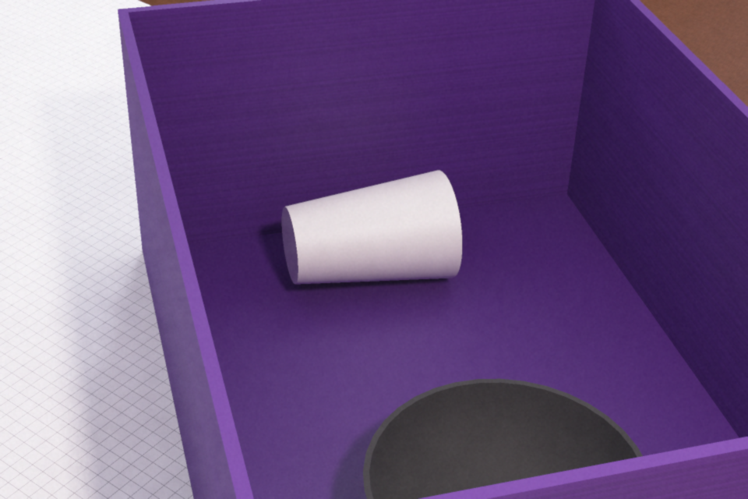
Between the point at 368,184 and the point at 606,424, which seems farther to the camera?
the point at 368,184

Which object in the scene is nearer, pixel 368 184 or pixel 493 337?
pixel 493 337

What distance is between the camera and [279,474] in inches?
25.49

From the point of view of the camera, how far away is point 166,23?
71.3 centimetres

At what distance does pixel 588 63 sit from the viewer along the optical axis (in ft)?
2.636

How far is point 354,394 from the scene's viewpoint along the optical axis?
27.46 inches

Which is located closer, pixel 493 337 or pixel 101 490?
pixel 101 490

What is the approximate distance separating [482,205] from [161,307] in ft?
0.869

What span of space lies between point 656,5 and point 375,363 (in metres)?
1.997

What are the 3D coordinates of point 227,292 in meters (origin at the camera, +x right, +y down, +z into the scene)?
(-0.091, 0.027, 0.768)

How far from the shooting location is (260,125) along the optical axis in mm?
770

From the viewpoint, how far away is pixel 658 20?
2.340ft

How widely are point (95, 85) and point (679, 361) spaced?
51.0 centimetres

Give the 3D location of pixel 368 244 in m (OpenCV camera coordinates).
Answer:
(-0.003, -0.003, 0.736)

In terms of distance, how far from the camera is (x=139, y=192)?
739 mm

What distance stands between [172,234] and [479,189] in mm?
352

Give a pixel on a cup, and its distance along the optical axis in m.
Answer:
(375, 233), 0.736 m

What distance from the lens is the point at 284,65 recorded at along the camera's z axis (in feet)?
2.458
